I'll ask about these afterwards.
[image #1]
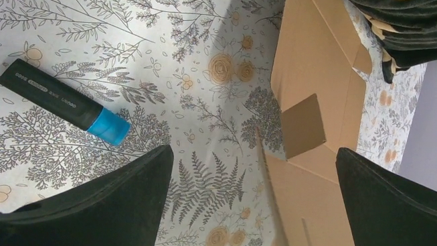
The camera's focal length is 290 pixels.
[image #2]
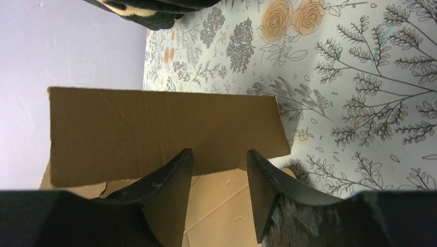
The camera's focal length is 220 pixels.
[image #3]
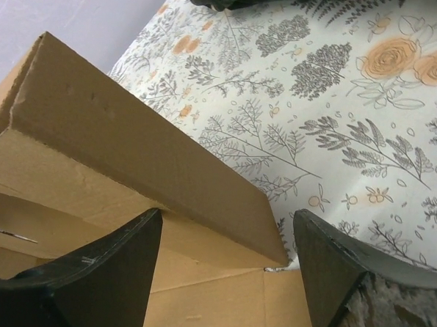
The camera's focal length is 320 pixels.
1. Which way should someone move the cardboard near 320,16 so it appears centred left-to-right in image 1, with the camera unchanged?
Left
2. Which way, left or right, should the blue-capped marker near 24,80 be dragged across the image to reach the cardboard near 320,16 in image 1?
Right
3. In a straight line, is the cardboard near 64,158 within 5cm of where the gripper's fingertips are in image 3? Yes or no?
No
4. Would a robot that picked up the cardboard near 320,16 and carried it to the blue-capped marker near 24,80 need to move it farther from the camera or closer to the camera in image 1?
Closer
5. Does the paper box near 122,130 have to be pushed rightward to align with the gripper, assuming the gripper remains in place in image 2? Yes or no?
Yes
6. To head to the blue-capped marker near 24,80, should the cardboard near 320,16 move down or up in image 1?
Down
